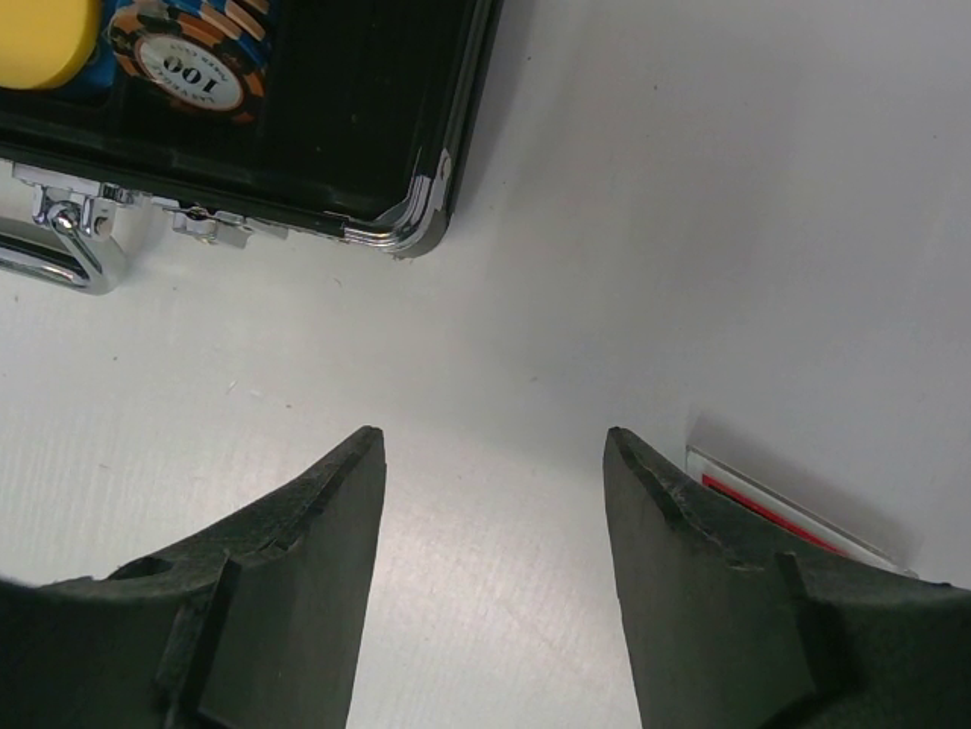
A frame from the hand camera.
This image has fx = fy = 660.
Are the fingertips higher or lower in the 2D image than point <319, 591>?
higher
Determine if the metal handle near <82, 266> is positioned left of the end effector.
yes
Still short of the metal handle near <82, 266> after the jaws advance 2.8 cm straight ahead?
yes
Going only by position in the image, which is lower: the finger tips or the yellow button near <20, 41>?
the finger tips
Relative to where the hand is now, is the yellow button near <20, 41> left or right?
left
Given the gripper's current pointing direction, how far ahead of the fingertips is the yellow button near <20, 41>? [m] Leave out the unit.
0.103
